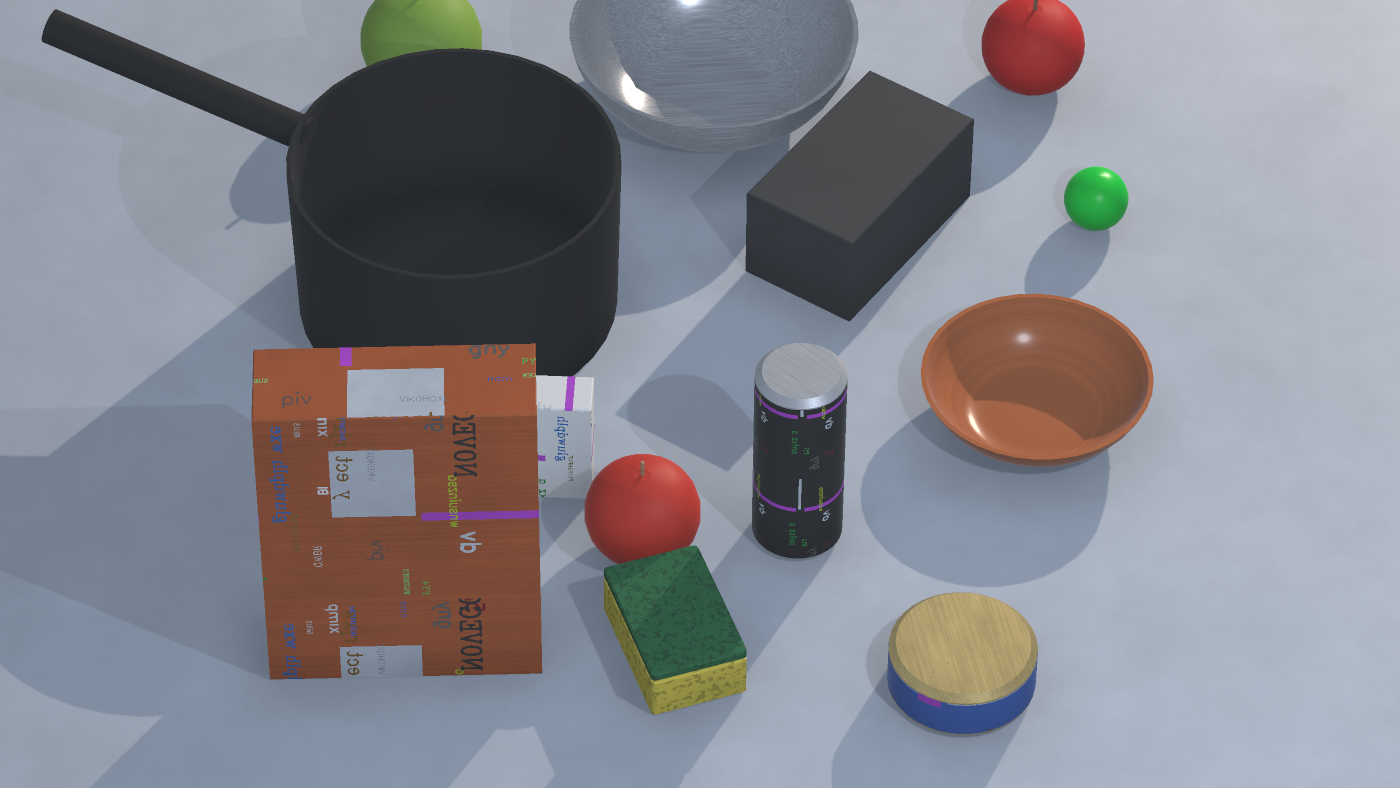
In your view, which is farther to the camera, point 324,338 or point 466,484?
point 324,338

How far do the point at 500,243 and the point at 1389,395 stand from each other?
0.551m

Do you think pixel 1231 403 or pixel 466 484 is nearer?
pixel 466 484

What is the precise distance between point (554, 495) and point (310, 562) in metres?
0.218

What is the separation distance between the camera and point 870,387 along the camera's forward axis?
3.438 metres

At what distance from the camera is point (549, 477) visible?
3.360 metres

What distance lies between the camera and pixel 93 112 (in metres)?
3.604

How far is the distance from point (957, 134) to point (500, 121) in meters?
0.280

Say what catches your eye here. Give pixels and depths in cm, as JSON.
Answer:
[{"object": "box", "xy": [859, 195], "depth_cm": 345.8}, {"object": "ball", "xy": [1096, 198], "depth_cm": 350.5}]

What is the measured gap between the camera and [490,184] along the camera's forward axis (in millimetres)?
3548

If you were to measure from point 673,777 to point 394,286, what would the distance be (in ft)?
1.142

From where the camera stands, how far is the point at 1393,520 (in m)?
3.364

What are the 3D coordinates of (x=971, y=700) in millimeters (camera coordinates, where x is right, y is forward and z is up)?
(153, 3221, -173)

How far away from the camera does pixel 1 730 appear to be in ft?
10.643

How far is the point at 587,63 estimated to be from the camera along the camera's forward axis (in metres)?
3.584

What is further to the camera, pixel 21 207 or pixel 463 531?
pixel 21 207

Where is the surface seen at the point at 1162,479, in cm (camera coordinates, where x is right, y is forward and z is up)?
(27.4, 338.6, -5.1)

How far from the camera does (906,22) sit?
3667 millimetres
